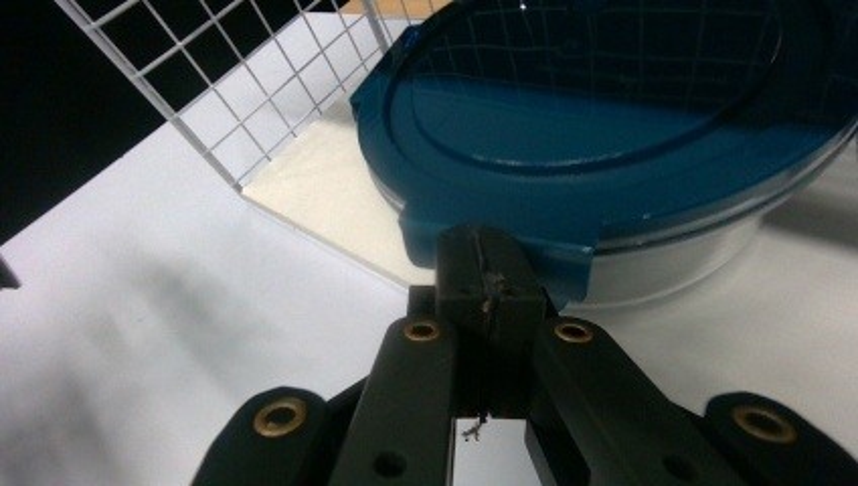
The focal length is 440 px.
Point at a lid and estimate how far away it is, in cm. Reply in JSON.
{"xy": [593, 126], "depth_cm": 10.5}
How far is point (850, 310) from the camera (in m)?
0.130
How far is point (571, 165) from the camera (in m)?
0.097
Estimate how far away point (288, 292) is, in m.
0.230
